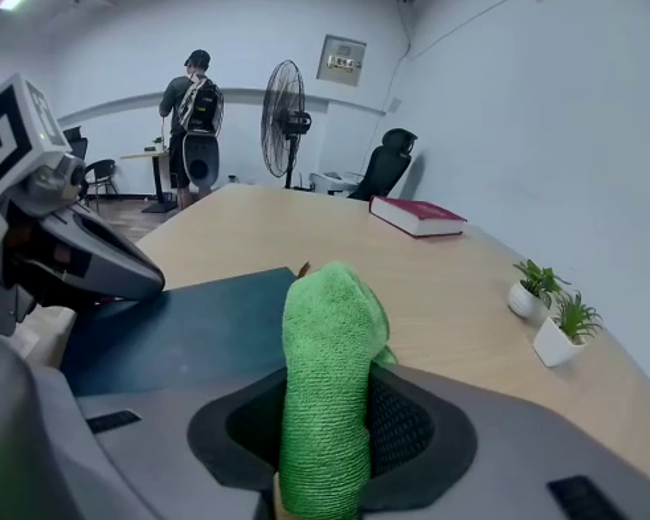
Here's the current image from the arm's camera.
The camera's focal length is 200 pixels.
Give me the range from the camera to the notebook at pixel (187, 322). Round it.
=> 5 inches
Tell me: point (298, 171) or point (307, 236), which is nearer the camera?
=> Point (307, 236)
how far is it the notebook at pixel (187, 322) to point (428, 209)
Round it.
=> 24 inches
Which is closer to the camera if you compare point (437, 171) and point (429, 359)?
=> Point (429, 359)
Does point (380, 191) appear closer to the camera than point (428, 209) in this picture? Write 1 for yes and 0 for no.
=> 0
